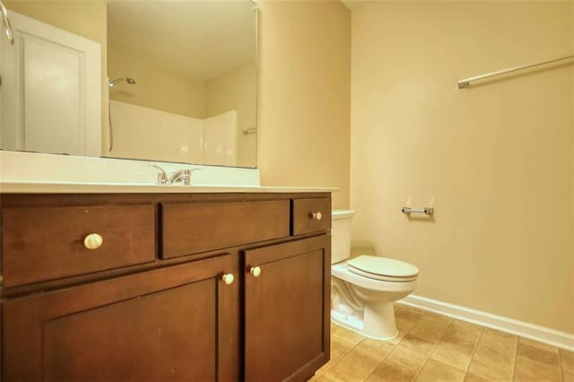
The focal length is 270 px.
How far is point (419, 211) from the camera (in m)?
1.928
